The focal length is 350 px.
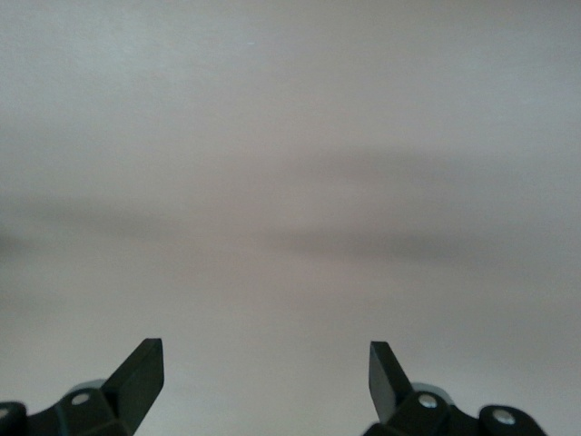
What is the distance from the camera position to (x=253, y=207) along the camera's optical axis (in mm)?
427

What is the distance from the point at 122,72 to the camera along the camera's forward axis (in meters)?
0.373

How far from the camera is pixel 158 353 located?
0.147 meters

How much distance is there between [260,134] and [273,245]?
0.137 m

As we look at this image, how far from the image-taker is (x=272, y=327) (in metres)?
0.485

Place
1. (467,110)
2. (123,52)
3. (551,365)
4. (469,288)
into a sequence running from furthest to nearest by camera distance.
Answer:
(551,365) → (469,288) → (467,110) → (123,52)

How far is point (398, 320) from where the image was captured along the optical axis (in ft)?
1.585

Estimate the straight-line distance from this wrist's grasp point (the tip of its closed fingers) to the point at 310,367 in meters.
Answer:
0.379

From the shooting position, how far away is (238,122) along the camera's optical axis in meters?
0.393

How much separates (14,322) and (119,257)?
0.608 feet

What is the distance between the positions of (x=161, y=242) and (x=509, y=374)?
534 millimetres

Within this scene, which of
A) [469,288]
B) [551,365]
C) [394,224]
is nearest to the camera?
[394,224]

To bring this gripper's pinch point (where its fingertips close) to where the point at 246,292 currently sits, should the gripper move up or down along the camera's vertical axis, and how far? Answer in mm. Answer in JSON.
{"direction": "down", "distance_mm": 38}

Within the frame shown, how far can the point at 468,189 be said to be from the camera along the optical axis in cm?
42.3

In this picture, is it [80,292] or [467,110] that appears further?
[80,292]

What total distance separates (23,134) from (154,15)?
0.664 ft

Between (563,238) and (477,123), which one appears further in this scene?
(563,238)

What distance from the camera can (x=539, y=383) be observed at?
1.721 feet

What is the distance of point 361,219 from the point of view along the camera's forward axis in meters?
0.434

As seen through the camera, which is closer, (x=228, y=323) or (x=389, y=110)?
(x=389, y=110)

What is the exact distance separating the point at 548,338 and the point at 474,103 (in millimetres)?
358

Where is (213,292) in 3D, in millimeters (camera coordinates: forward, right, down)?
(465, -105, 96)

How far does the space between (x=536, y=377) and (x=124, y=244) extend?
61.6cm

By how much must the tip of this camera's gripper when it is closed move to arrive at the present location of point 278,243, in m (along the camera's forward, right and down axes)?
(0.280, -0.008, -0.029)

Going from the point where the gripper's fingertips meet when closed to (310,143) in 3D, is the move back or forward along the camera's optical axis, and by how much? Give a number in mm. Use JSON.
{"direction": "forward", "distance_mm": 238}

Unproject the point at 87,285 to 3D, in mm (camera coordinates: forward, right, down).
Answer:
(459, -270, 87)

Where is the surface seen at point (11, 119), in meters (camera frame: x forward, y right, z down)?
(0.388, -0.313, -0.111)
